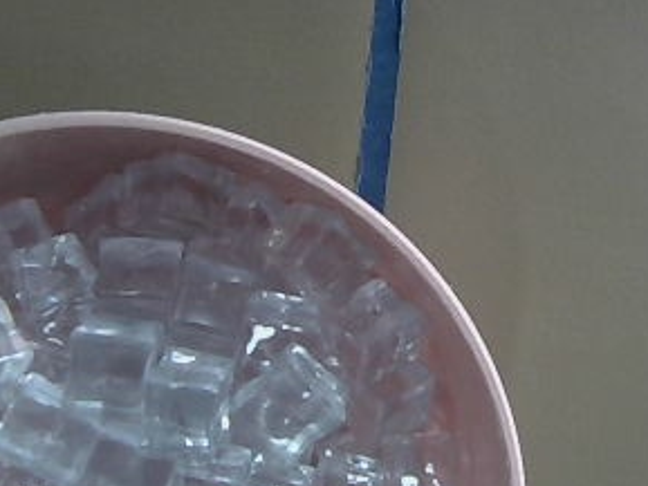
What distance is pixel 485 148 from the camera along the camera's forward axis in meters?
0.339

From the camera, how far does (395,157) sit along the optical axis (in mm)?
343

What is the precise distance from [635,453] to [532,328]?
0.057m

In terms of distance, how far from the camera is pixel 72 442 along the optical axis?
0.976 ft

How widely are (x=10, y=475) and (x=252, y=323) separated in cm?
7.6

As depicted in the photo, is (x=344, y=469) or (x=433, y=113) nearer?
(x=344, y=469)

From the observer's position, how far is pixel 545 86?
13.13 inches

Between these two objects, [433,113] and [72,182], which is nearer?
[72,182]

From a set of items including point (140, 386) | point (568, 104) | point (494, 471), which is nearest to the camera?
point (494, 471)

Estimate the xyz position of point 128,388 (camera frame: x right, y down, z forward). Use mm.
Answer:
(-52, 39, 293)

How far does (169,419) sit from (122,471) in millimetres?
20

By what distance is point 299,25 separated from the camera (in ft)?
1.115

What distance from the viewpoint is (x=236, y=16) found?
0.342m

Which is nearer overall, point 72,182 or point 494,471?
point 494,471

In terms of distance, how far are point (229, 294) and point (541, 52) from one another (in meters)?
0.128

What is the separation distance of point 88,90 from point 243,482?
0.462 ft

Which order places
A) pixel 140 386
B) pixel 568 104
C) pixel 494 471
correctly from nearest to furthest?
pixel 494 471, pixel 140 386, pixel 568 104

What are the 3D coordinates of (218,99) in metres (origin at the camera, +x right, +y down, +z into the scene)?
(-0.034, -0.047, 0.346)

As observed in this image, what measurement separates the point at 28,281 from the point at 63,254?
1.2 centimetres

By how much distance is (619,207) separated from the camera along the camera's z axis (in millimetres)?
337

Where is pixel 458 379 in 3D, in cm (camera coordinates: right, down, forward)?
(3.8, 3.9, 29.2)

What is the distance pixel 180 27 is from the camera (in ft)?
1.130

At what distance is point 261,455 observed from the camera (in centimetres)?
28.9
